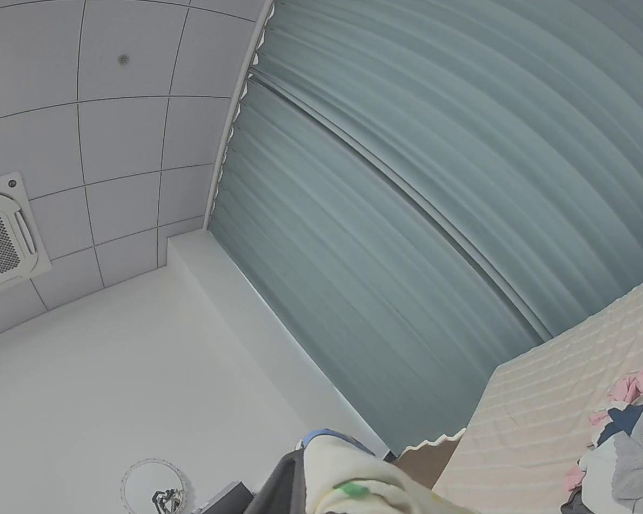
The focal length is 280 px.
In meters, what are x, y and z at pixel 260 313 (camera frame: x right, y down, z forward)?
(-0.555, 0.503, 2.460)

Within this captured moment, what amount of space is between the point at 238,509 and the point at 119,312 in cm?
200.9

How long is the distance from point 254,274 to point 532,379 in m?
2.254

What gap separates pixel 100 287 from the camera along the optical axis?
7.502ft

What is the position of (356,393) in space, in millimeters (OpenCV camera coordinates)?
(300, 1116, 2122)

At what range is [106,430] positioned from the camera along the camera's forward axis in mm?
1515

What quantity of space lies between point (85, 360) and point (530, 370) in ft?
9.946

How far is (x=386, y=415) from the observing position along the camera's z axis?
196.7cm

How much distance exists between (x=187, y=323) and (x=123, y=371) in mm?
738

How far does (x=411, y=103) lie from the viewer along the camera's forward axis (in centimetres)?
132.1

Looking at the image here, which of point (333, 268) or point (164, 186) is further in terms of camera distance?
point (164, 186)

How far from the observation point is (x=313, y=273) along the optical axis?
2.090m

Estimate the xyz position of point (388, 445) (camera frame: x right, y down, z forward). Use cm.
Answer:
(59.7, 158.0, 202.4)

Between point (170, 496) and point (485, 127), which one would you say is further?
point (170, 496)

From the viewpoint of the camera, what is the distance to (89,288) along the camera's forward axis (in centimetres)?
217.2

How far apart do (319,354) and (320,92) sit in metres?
1.954

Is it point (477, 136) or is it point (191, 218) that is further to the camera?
point (191, 218)

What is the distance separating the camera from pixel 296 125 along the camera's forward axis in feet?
5.947

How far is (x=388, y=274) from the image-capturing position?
1684 millimetres

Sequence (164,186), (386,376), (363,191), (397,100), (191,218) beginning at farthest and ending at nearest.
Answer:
1. (191,218)
2. (164,186)
3. (386,376)
4. (363,191)
5. (397,100)

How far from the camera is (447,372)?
62.00 inches

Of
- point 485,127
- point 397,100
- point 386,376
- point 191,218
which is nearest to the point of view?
point 485,127

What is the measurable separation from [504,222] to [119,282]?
317.6 centimetres
